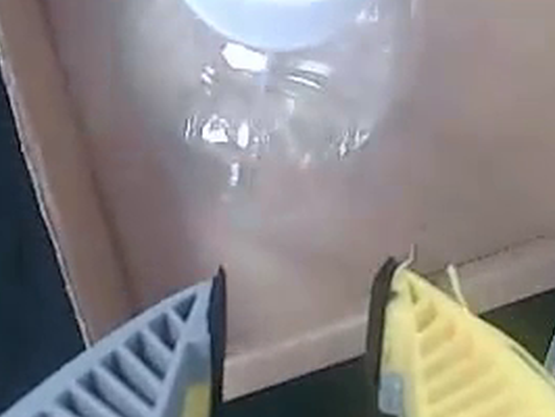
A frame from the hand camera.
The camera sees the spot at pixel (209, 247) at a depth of 21.4 cm.
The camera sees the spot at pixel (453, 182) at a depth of 21.8 cm.
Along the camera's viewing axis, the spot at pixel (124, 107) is 21.9 cm out.
